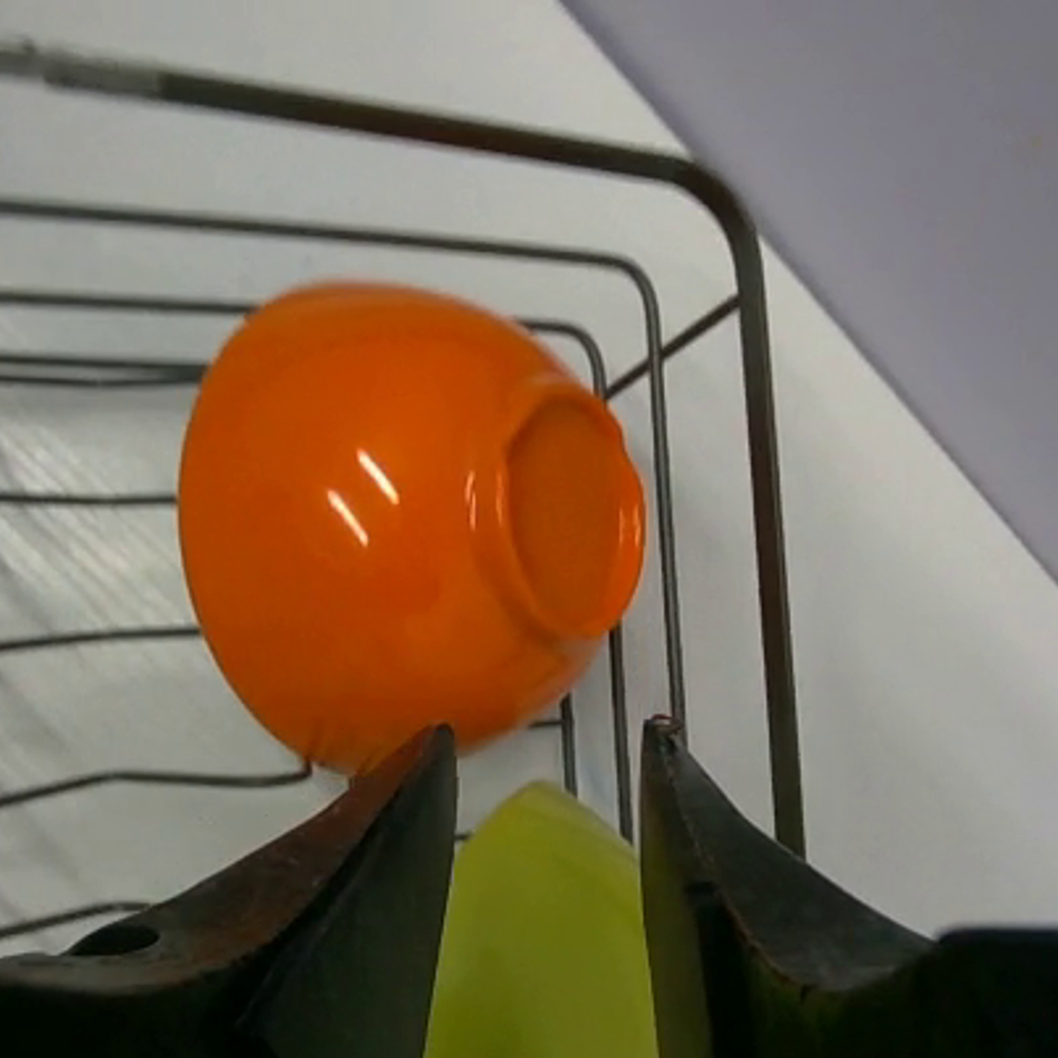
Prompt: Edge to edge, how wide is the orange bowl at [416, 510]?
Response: It's about 10 cm across.

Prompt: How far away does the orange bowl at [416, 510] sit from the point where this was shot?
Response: 20 cm.

